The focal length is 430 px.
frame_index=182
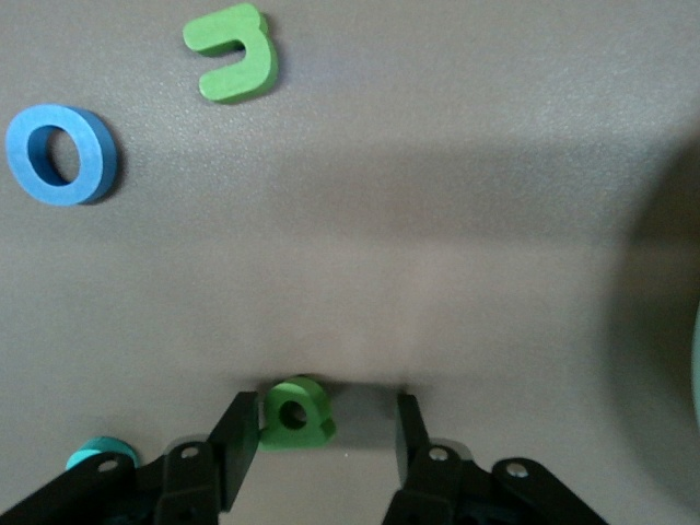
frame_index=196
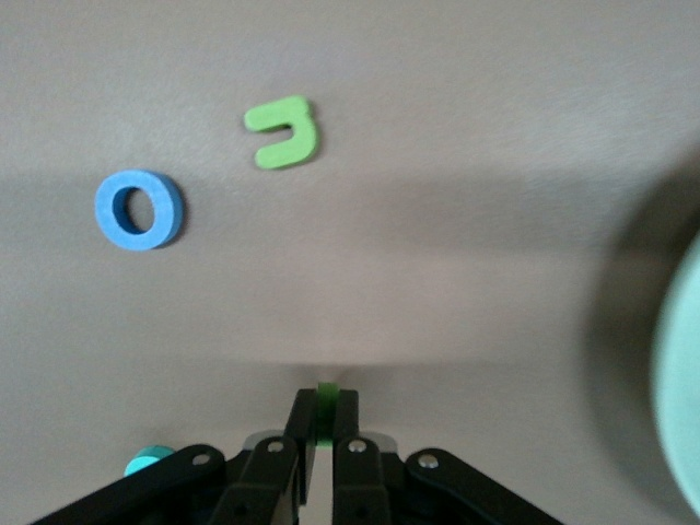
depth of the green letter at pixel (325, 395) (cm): 17
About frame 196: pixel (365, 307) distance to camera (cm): 17
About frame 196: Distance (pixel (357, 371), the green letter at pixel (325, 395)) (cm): 2
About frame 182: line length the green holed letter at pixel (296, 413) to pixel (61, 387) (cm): 9
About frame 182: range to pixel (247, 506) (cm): 17
